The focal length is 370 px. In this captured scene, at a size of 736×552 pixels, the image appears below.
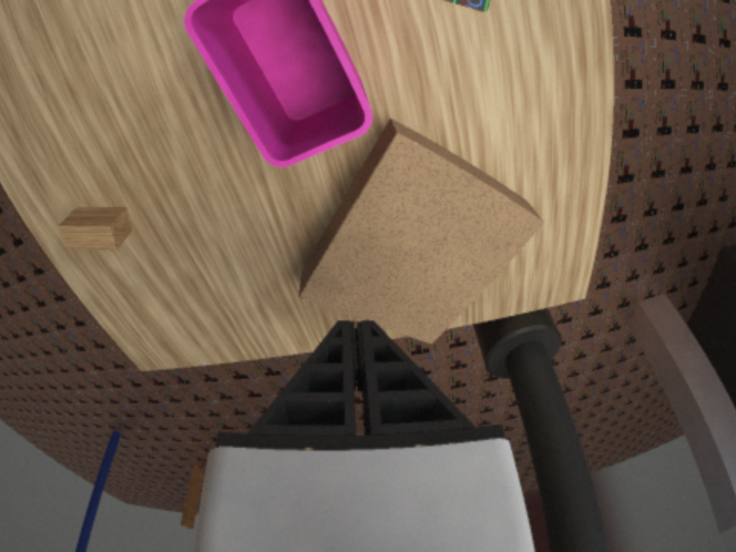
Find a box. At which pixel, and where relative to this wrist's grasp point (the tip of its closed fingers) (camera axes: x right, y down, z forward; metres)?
[416, 238], offset (0.039, -0.050, 0.099)

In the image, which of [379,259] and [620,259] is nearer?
[379,259]

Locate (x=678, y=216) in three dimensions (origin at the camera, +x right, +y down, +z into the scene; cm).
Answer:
(141.4, -25.9, 127.7)

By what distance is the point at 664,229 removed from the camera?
1317mm

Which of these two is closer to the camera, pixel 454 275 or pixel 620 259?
pixel 454 275

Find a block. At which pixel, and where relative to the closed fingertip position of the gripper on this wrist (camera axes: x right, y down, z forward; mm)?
[95,227], offset (-202, -62, 75)

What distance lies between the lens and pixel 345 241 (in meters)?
0.253

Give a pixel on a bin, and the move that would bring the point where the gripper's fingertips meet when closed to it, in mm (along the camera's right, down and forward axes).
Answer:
(282, 74), offset (-45, -150, 48)

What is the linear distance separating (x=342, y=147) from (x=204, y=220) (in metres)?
0.122

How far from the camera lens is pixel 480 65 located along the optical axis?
0.685ft

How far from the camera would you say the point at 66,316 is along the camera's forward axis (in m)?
1.468

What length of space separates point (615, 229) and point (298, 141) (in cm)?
155.0

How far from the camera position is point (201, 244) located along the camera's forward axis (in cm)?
28.5

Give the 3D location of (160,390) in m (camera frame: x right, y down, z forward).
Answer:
(-1.202, 0.678, 1.879)

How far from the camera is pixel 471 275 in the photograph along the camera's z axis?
0.913 ft

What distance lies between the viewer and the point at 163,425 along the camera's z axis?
217.9cm

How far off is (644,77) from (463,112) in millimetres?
1255

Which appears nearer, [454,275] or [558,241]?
[454,275]

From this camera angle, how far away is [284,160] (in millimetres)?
171

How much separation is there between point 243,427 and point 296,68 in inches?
92.62
